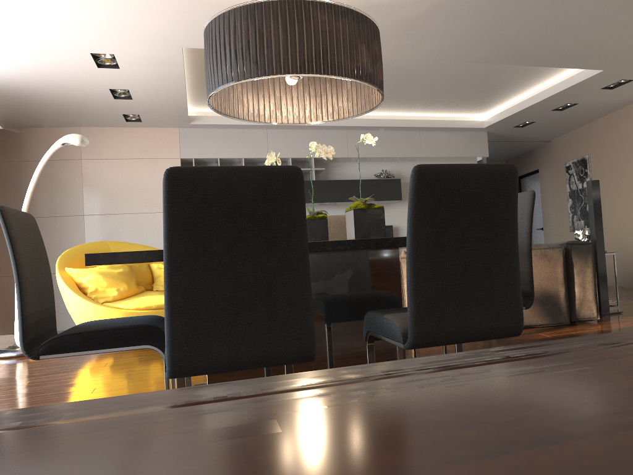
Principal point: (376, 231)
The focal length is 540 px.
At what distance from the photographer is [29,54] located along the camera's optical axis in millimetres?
4455

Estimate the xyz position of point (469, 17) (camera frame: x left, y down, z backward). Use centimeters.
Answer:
(-73, -168, -427)

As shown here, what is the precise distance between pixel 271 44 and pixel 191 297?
1116 mm

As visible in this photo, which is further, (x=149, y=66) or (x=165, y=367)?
(x=149, y=66)

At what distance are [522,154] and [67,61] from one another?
27.4 ft

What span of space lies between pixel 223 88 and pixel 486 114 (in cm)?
650

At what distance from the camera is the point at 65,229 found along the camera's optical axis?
668 cm

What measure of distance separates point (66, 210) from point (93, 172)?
562 millimetres

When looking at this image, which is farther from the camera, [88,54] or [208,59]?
[88,54]

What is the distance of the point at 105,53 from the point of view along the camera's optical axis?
178 inches

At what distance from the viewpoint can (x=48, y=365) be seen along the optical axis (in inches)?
164

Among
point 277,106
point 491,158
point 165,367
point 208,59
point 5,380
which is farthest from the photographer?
point 491,158

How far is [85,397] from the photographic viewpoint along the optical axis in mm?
3031

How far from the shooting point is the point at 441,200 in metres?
1.67

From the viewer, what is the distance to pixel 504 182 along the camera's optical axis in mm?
1726

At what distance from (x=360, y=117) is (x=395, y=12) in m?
3.71

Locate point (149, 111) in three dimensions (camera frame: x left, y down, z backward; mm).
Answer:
(2626, -1393, -6294)

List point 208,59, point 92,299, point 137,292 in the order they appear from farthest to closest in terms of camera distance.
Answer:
point 137,292 → point 92,299 → point 208,59

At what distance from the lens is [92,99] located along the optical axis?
226 inches

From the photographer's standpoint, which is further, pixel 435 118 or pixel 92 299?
pixel 435 118

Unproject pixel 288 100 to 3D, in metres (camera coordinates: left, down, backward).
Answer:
(0.40, -0.60, -2.47)

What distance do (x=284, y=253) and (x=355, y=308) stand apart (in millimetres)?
1005

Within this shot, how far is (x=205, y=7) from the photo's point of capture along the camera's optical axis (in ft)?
12.6
